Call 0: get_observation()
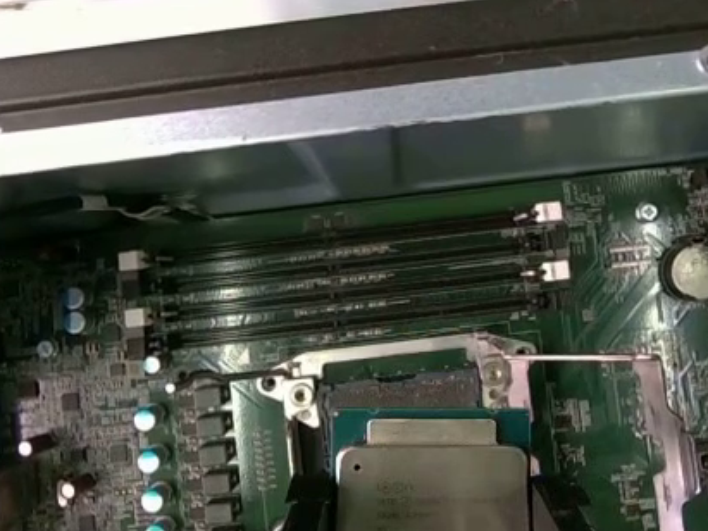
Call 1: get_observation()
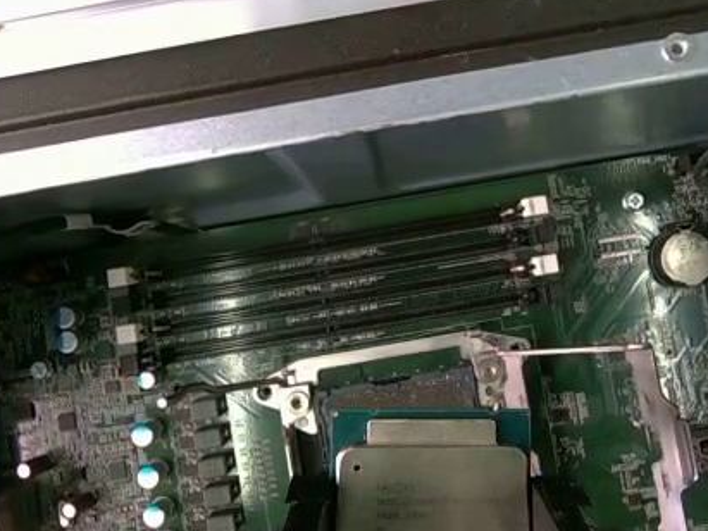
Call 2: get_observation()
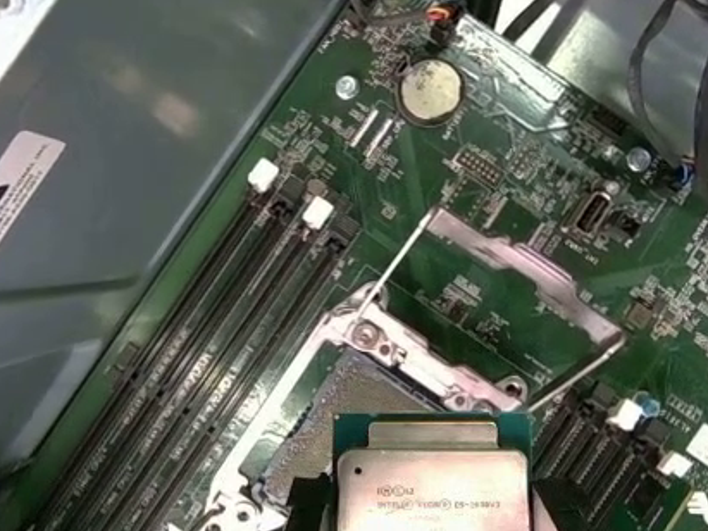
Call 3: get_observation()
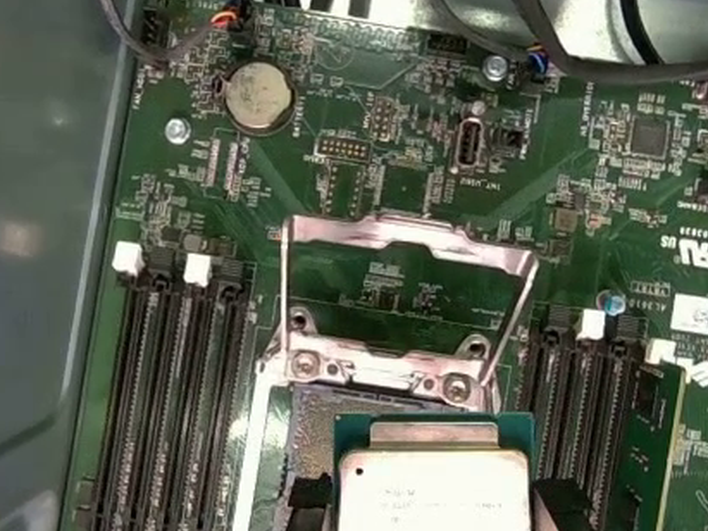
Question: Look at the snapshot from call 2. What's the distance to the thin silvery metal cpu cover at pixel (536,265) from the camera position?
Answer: 22 cm

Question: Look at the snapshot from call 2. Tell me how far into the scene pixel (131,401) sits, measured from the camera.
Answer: 23 cm

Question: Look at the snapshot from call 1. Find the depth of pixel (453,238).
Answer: 25 cm

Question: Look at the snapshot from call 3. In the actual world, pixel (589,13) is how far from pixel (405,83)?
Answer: 7 cm

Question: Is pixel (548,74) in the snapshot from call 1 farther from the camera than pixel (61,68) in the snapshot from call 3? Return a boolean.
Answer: False

